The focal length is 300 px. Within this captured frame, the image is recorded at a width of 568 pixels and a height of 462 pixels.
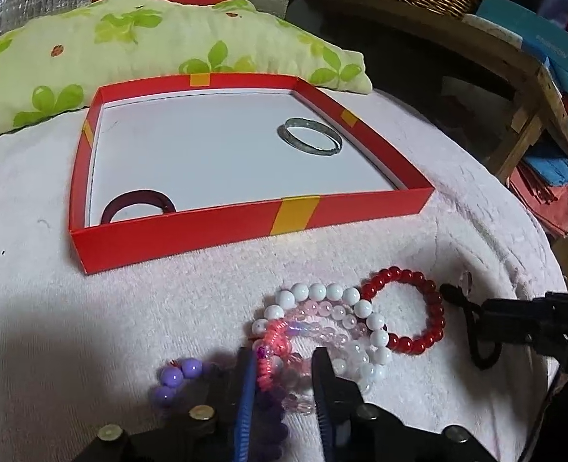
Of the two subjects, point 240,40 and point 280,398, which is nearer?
point 280,398

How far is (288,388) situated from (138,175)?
18.0 centimetres

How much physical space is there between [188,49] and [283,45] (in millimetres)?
152

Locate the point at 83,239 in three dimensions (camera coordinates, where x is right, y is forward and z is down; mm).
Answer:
(-97, 122, 0)

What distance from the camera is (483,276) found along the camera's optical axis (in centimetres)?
21.8

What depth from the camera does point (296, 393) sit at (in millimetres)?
119

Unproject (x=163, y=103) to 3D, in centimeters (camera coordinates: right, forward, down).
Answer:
(-13.8, 30.6, -15.4)

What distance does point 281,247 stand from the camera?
0.184m

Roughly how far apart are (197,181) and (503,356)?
0.867 feet

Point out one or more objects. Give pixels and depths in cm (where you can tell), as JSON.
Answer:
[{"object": "white bead bracelet", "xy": [357, 315]}, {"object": "red box", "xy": [193, 233], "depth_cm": 15.7}, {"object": "green-leaf pillow", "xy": [37, 67]}, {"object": "dark maroon ring", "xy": [137, 199]}, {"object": "pink coil band", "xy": [275, 344]}]

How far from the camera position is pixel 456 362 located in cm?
15.1

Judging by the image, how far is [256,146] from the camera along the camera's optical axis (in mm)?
262

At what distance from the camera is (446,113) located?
2.595ft

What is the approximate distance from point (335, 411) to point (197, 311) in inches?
3.57

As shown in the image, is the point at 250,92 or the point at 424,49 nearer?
the point at 250,92

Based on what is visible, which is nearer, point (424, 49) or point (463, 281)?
point (463, 281)

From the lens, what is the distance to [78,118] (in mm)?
281

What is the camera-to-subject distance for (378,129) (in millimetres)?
404
